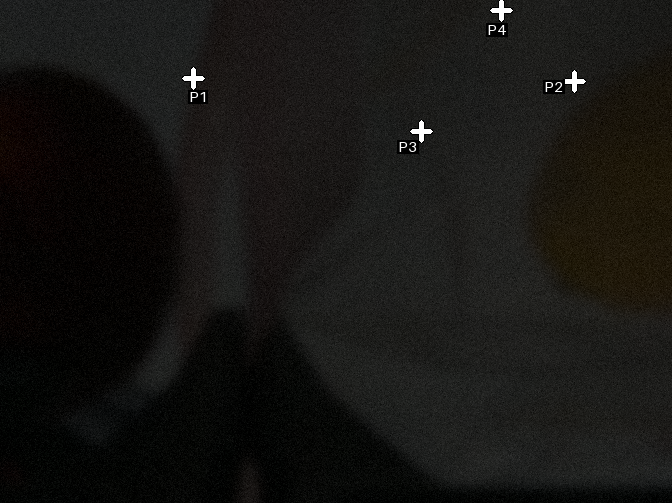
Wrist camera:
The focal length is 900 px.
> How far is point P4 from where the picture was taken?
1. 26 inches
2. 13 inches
2. 13 inches
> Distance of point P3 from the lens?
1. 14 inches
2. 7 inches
1. 14 inches
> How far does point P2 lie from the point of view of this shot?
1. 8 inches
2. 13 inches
2. 13 inches
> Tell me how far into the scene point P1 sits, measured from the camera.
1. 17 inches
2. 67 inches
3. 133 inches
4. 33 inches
1. 17 inches
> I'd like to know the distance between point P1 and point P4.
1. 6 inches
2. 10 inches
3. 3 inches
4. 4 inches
1. 6 inches
